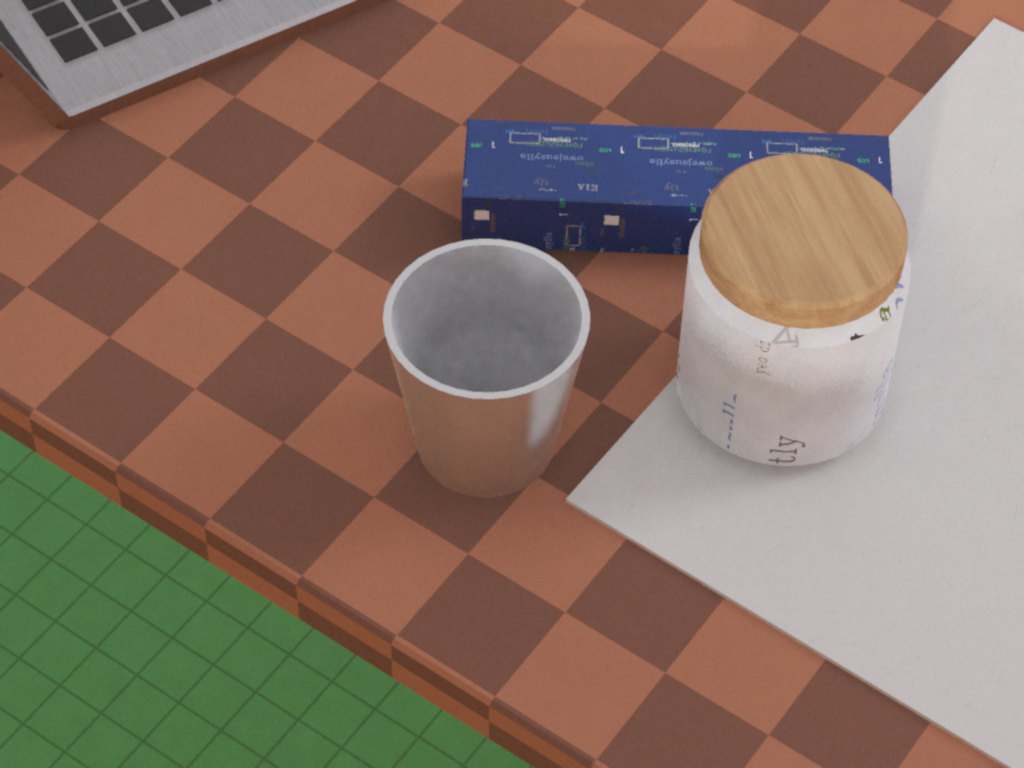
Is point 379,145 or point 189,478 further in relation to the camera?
point 379,145

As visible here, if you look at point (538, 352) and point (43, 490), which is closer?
point (538, 352)

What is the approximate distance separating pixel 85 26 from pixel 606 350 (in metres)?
0.29

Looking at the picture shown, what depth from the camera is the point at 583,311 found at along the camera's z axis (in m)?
0.97

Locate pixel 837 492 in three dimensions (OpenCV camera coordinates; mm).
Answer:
(128, 43, 1011)

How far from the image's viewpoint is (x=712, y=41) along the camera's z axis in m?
1.17

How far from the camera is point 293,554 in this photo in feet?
3.26

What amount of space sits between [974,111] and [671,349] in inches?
7.64

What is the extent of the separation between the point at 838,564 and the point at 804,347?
9.3cm

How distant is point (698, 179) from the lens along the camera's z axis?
3.506ft

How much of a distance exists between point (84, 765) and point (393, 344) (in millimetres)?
1055

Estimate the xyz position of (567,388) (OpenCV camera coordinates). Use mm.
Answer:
(21, 2, 969)

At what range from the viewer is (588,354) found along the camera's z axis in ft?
3.46

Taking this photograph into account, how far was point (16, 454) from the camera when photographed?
6.906 ft

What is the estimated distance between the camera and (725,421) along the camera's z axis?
1.00m

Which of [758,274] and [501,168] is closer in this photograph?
[758,274]

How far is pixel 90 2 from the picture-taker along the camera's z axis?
115.9 cm

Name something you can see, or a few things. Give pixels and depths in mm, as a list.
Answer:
- jar [792, 309]: 941 mm
- cup [486, 345]: 1022 mm
